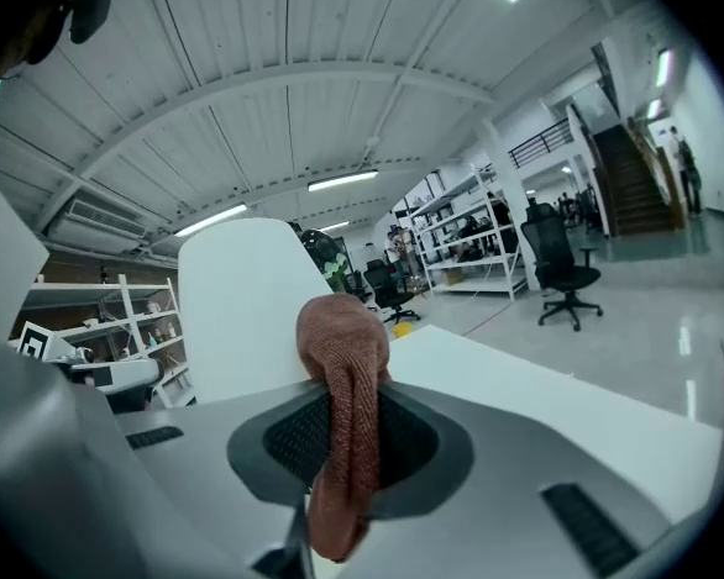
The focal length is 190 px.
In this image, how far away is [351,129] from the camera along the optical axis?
202.9 centimetres

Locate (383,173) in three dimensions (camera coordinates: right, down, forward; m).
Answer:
(0.435, -2.251, 3.265)

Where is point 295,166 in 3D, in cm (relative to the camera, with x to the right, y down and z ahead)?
(-100.9, -191.8, 247.0)

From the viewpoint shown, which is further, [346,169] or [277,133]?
[346,169]

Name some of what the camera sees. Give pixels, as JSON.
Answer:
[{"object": "cloth", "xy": [345, 409]}, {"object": "shade", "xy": [241, 304]}]

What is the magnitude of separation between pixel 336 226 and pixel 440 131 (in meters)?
3.11

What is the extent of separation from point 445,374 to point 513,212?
2943 mm

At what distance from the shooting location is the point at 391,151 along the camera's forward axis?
2.83 meters

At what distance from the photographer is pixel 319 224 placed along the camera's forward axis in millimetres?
4445

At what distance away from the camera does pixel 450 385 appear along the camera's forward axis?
36.0cm

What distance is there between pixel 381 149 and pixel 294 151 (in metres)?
1.47

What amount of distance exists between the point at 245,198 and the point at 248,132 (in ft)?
4.38

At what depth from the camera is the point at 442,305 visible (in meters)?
3.13

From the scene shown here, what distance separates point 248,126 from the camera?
1397mm

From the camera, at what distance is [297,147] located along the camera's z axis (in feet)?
6.77

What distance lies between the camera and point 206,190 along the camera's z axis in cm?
205.7

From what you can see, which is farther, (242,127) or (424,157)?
(424,157)

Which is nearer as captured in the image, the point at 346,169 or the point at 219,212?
the point at 219,212
